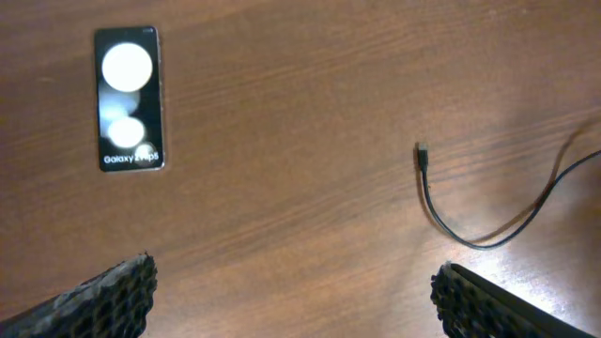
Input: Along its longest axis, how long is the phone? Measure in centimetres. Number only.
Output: 16.6
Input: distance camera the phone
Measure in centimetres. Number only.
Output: 35.0
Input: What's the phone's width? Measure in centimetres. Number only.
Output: 7.2
